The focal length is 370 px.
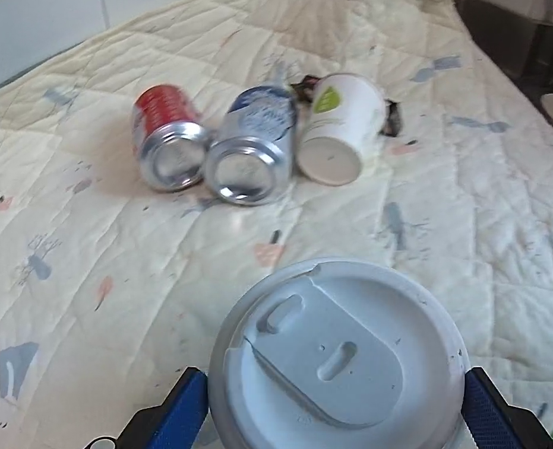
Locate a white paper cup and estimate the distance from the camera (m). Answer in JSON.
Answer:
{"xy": [341, 129], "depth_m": 0.270}

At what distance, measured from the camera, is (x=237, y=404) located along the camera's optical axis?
3.92 inches

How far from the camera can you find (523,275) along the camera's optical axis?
22.9 cm

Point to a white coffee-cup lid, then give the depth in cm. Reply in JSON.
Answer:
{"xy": [332, 384], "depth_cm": 10.1}

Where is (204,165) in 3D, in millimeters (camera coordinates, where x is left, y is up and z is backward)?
(60, 50, -299)

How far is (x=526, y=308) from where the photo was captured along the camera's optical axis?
210mm

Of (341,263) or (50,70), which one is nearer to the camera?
(341,263)

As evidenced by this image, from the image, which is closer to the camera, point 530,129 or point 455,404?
point 455,404

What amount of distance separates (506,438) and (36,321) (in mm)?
293

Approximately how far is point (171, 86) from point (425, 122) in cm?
26.9

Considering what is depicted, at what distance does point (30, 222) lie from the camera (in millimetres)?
307

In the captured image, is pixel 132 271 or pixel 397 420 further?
pixel 132 271

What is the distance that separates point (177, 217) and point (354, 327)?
0.211 m

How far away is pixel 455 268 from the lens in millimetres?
239

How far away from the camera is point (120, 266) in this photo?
26.0 cm

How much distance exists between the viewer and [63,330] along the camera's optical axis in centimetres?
22.4

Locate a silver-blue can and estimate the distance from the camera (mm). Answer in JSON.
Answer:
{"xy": [252, 152], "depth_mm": 254}

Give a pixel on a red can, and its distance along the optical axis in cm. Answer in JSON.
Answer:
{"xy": [166, 140], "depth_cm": 27.1}

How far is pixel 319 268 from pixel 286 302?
0.056ft

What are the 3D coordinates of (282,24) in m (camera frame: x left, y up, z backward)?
(0.002, 0.249, -0.407)

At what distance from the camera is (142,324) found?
22.4 cm
